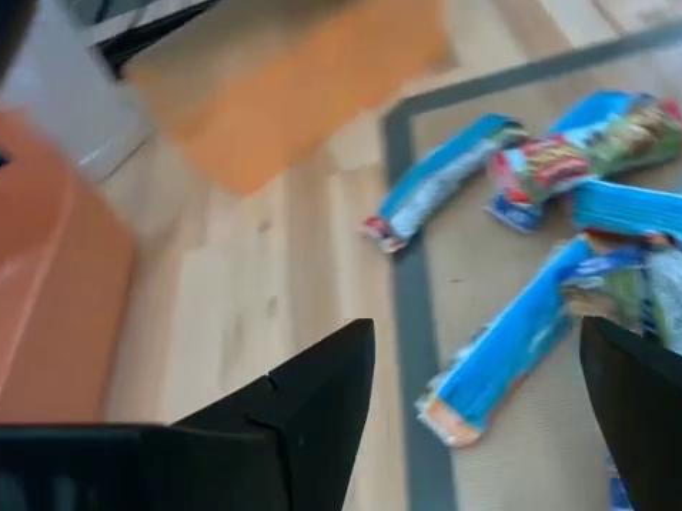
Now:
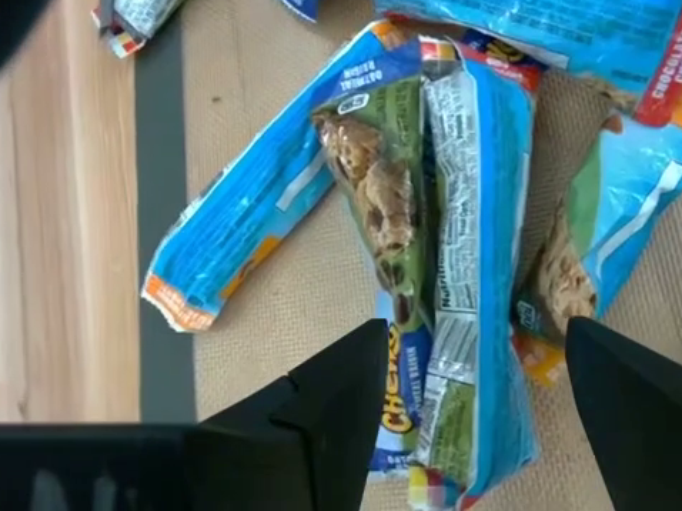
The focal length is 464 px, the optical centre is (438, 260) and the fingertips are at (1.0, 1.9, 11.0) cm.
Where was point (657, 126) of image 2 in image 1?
out of view
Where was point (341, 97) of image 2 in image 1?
[579, 279]
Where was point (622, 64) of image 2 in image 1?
out of view
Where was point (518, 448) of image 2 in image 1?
out of view
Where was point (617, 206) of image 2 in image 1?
out of view
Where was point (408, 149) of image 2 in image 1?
[634, 308]
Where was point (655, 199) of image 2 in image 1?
out of view
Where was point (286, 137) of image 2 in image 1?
[534, 304]
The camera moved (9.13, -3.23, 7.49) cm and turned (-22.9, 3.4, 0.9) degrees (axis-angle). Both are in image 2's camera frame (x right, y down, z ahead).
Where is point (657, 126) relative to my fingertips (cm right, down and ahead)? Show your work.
In image 1: out of view, so can't triangulate
Depth ≈ 13.8 cm
Right of the camera = (x - centre x) × depth / focal length = (657 - 438) × 13.8 / 464 = 6.5 cm
Down from the camera = (y - centre y) × depth / focal length = (126 - 260) × 13.8 / 464 = -4.0 cm
Offset = (right, down, depth) - fingertips = (6.5, -4.0, 13.8) - (1.0, 1.9, 11.0) = (5.5, -5.9, 2.8) cm
Between the fingers? no
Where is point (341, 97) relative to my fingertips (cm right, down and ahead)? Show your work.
In image 1: (579, 279)
Lens distortion: small
With the camera's turn undone = (579, 279) rotated by (22.9, -3.4, -0.9) degrees = (556, 85)
Disparity in x = 556 - 341 = 215 px
Pixels from centre = 556 - 438 = 118 px
Depth = (focal length × move right - pixels from centre × move ahead) / disparity = (464 × 9.13 - 118 × 7.49) / 215 = (4236.32 - 883.82) / 215 = 3352.5 / 215 = 15.6 cm
Right of the camera = (x - centre x) × depth / focal length = (341 - 438) × 15.6 / 464 = -3.3 cm
Down from the camera = (y - centre y) × depth / focal length = (97 - 260) × 15.6 / 464 = -5.5 cm
Offset = (right, down, depth) - fingertips = (-3.3, -5.5, 15.6) - (1.0, 1.9, 11.0) = (-4.3, -7.4, 4.6) cm
Between the fingers? no
